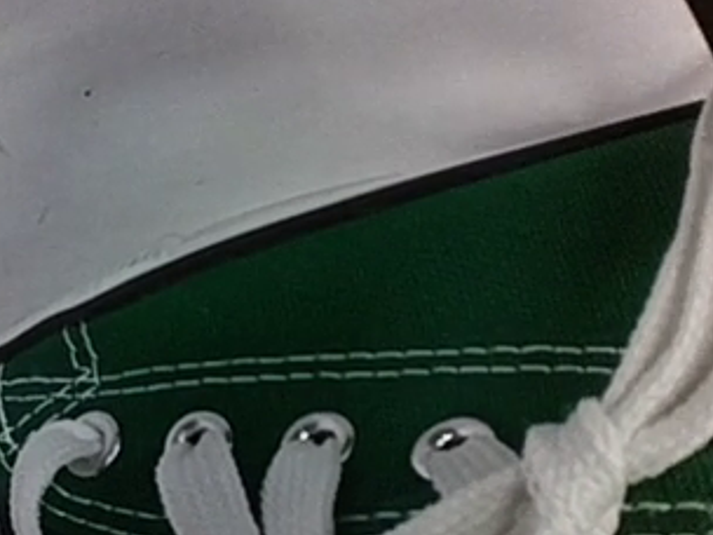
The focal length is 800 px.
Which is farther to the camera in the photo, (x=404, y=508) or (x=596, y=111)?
(x=596, y=111)

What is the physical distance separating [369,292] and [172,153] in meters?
0.061

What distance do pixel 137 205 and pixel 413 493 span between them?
88mm

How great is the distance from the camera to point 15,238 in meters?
0.153

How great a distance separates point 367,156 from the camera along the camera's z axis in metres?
0.138

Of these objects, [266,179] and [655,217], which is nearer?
[655,217]

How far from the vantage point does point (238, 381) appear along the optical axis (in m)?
0.103

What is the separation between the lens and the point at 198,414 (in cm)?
10.2

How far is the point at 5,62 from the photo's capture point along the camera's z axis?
157 millimetres

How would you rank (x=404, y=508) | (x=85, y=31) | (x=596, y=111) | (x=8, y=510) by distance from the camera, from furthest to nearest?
(x=85, y=31) > (x=596, y=111) > (x=8, y=510) > (x=404, y=508)

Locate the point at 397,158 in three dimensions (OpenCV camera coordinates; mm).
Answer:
(7, -19, 137)

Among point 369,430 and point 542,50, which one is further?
point 542,50

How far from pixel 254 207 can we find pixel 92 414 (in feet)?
0.167

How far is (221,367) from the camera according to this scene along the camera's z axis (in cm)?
10.5

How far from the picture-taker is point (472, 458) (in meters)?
0.081

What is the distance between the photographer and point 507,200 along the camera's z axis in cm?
10.3

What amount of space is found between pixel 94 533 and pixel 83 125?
0.281ft

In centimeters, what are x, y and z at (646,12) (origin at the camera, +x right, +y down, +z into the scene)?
(5.1, -4.4, 12.9)

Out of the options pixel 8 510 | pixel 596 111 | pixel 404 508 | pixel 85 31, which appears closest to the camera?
pixel 404 508

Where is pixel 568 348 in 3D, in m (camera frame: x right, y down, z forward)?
(0.025, 0.009, 0.090)

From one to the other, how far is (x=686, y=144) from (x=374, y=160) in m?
0.056

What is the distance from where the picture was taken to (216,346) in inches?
4.20
